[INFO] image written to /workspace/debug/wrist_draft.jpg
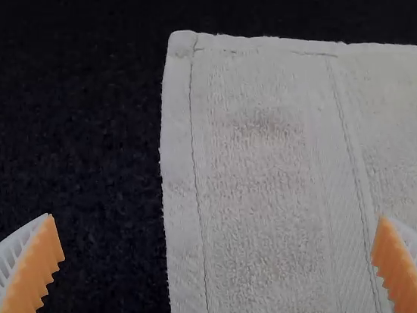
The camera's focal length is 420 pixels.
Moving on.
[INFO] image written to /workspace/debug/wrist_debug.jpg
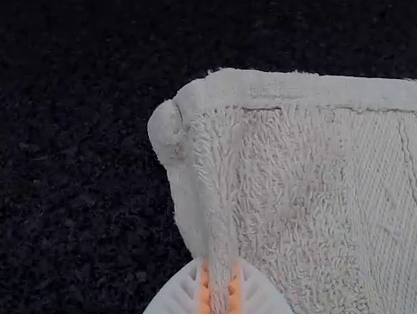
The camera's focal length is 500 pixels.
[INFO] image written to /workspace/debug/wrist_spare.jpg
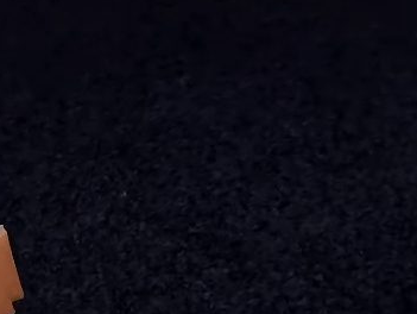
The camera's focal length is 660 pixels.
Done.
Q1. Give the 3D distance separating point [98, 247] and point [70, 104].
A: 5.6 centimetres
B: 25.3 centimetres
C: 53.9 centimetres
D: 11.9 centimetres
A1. A: 5.6 centimetres

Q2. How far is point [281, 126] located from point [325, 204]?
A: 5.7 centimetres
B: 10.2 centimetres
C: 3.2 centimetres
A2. C: 3.2 centimetres

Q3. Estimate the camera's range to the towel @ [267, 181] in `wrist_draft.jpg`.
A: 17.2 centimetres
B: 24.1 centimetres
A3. A: 17.2 centimetres

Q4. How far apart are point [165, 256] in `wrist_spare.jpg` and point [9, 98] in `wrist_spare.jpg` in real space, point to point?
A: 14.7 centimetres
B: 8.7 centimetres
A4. B: 8.7 centimetres

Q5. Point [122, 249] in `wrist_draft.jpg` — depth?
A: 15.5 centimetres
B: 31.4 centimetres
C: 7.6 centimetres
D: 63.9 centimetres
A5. A: 15.5 centimetres

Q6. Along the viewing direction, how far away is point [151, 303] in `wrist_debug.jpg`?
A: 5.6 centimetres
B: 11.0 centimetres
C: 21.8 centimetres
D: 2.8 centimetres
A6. B: 11.0 centimetres

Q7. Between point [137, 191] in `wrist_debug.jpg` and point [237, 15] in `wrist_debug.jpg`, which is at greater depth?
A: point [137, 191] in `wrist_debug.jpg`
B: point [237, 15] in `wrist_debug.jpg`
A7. B: point [237, 15] in `wrist_debug.jpg`

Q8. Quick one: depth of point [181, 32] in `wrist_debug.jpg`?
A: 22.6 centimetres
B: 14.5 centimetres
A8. B: 14.5 centimetres

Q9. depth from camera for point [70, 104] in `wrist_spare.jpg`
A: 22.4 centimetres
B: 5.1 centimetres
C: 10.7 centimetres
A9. A: 22.4 centimetres

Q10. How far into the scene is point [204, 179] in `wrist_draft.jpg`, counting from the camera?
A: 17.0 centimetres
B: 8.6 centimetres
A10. A: 17.0 centimetres

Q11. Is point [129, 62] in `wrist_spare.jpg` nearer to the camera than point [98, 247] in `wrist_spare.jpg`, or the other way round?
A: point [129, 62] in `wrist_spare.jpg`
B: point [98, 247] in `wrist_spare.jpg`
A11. B: point [98, 247] in `wrist_spare.jpg`

